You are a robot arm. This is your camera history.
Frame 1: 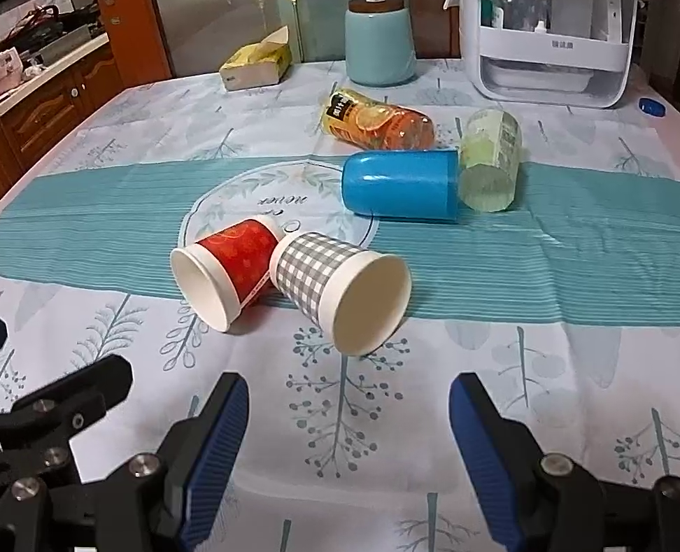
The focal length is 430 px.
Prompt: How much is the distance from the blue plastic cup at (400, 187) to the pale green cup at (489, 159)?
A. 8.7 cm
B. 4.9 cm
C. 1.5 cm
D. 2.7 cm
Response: A. 8.7 cm

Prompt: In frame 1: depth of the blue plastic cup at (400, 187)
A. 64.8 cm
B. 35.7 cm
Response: B. 35.7 cm

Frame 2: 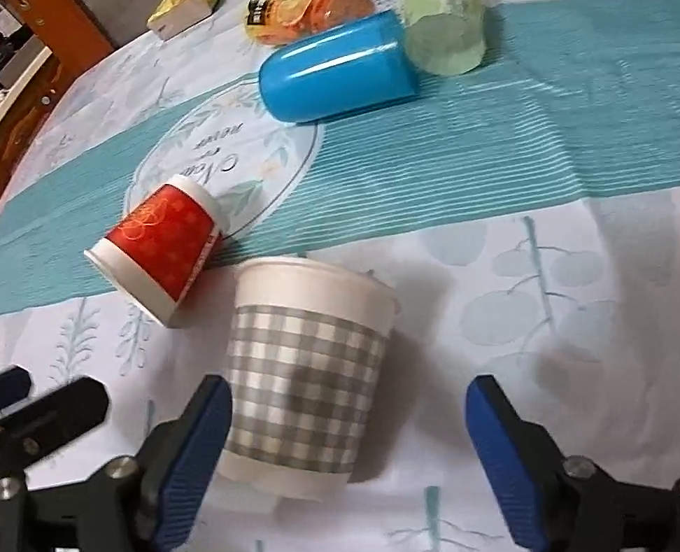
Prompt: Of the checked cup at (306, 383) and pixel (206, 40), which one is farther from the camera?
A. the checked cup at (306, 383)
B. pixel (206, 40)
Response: B. pixel (206, 40)

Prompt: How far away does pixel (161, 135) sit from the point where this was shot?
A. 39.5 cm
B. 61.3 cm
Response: A. 39.5 cm

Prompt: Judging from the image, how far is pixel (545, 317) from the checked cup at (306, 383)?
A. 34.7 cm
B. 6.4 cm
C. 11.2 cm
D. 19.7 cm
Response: C. 11.2 cm

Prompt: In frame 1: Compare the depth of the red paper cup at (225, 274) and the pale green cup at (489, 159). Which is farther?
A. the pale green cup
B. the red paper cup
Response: A. the pale green cup

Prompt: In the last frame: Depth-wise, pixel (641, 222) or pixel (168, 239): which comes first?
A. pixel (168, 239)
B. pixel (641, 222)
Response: B. pixel (641, 222)

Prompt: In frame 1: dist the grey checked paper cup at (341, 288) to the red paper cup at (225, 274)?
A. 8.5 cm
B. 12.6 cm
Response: A. 8.5 cm

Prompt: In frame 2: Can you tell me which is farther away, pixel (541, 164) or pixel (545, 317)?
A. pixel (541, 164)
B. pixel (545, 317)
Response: A. pixel (541, 164)

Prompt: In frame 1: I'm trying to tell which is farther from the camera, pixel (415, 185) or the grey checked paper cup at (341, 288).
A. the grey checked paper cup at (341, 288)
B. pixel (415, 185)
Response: B. pixel (415, 185)

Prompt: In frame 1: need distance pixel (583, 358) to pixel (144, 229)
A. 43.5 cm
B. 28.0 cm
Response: A. 43.5 cm

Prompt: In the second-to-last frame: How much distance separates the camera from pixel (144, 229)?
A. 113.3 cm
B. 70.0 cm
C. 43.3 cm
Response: C. 43.3 cm

